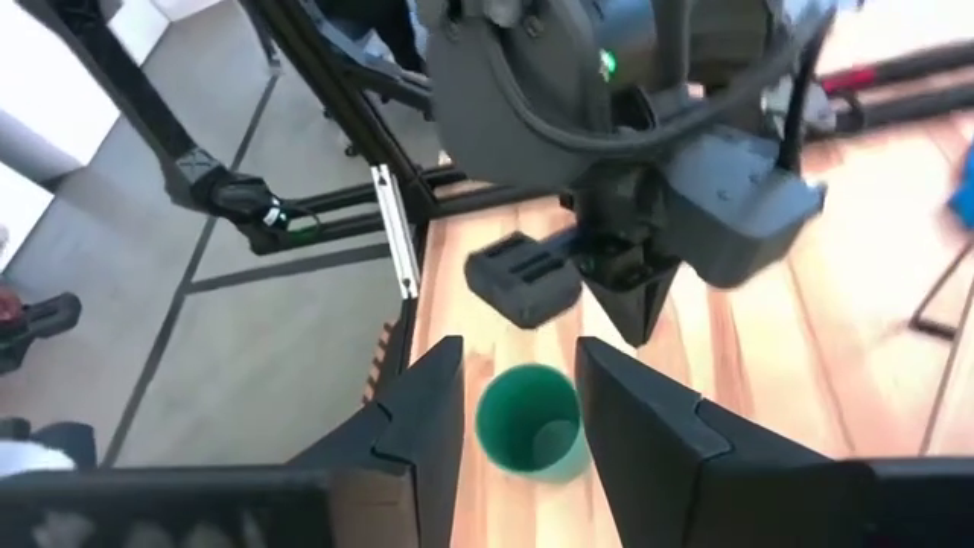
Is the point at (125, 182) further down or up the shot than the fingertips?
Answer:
up
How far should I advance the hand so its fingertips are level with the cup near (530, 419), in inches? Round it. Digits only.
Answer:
10
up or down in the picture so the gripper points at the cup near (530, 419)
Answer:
down
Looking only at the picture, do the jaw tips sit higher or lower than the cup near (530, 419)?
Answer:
higher
